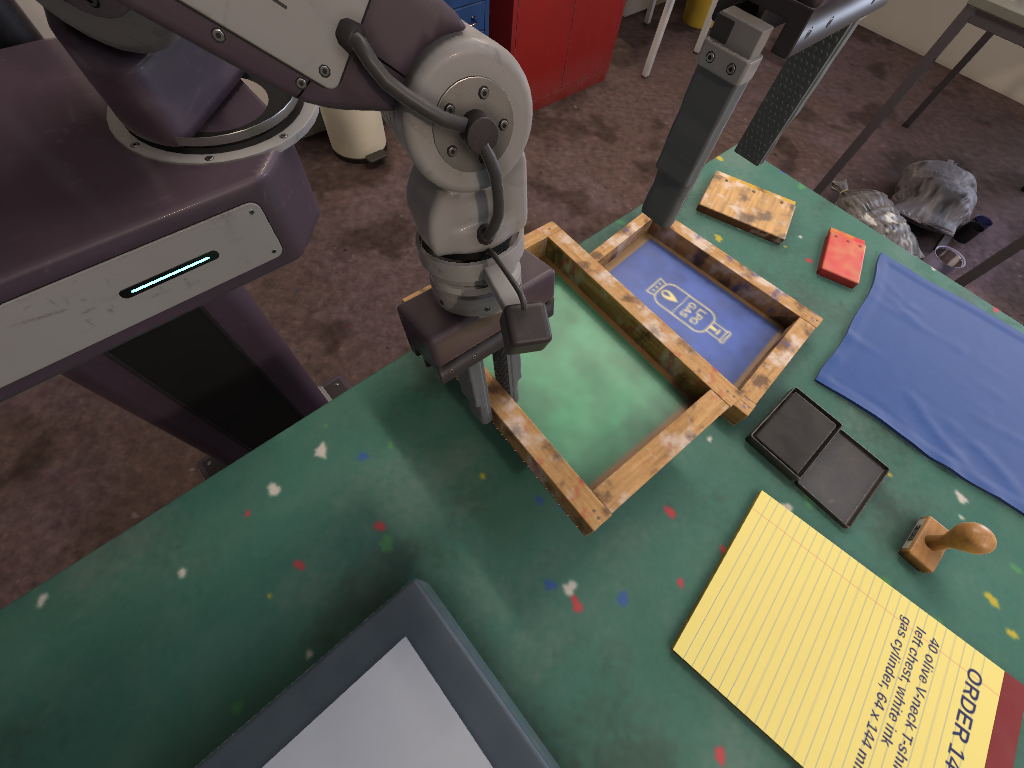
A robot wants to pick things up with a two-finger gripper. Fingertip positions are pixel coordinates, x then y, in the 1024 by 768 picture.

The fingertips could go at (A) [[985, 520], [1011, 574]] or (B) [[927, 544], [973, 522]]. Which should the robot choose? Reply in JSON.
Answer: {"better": "B", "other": "misses"}

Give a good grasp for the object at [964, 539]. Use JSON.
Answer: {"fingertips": [[951, 509], [961, 571]]}

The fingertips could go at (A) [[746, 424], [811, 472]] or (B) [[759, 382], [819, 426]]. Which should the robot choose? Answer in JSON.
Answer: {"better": "A", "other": "finger_hits_object"}

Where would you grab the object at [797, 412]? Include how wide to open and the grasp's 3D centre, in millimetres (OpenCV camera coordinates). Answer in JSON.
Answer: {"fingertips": [[758, 412], [820, 459]], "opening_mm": 89, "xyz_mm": [354, 66, 537]}

